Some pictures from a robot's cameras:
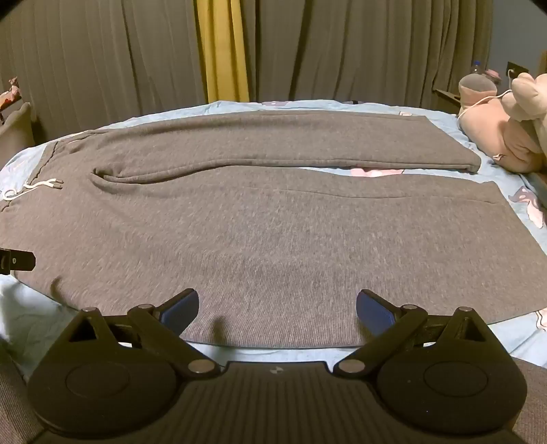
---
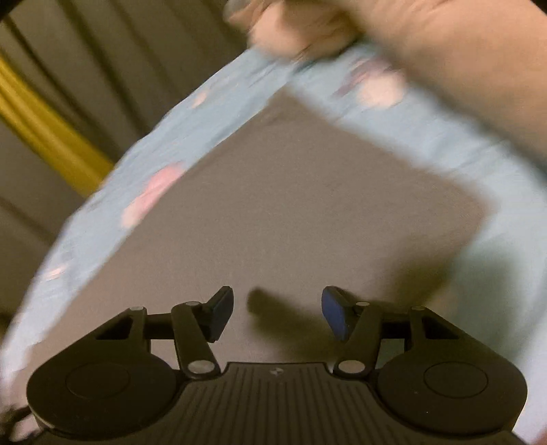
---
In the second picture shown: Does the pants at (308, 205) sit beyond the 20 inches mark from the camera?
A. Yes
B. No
B
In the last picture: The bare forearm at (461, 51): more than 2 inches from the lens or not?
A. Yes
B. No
A
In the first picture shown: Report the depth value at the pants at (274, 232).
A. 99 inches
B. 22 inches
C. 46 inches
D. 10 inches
D
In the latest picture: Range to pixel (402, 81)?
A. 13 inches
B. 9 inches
B
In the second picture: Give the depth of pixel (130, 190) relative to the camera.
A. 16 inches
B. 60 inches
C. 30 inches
A
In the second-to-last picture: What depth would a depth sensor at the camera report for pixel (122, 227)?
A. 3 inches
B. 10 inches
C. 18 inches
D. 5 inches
B
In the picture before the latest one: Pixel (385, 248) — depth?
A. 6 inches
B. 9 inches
B
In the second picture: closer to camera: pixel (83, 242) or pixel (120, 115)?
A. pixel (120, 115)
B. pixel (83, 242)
B
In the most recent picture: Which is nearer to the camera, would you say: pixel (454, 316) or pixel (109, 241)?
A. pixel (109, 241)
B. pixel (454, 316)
B
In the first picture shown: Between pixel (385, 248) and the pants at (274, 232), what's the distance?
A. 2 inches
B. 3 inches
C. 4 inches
C
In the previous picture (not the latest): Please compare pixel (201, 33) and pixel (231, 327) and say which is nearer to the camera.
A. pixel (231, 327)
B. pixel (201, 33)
A
